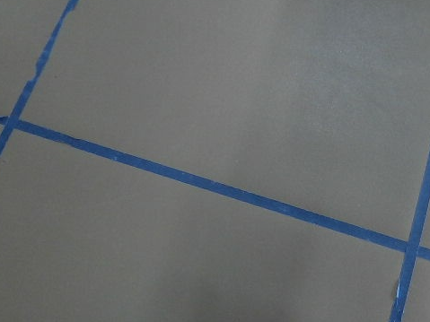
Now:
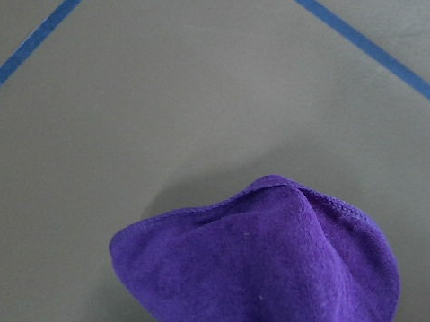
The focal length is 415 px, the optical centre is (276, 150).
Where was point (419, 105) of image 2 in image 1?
[271, 195]
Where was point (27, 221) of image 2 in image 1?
out of view
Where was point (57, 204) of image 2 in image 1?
out of view
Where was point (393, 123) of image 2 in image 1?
[254, 219]
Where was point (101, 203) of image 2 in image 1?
out of view
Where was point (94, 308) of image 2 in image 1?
out of view
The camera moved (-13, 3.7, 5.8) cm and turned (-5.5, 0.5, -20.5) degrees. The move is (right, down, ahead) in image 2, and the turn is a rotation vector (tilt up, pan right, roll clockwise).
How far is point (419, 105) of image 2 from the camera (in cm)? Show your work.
Match in image 1: (271, 195)
Lens distortion: small
Corrected for the turn = (271, 195) rotated by (5.5, -0.5, 20.5) degrees = (259, 151)
Parallax in x = 259 - 419 = -160 px
Pixels from centre = 259 - 276 = -17 px
Depth = (focal length · move right - pixels from centre · move ahead) / parallax = (415 · (-13) - (-17) · 5.8) / (-160) = (-5395 - (-98.6)) / (-160) = -5296.4 / (-160) = 33.1 cm
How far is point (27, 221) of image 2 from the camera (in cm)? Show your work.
Match in image 1: out of view, so can't triangulate
Depth ≈ 29.6 cm
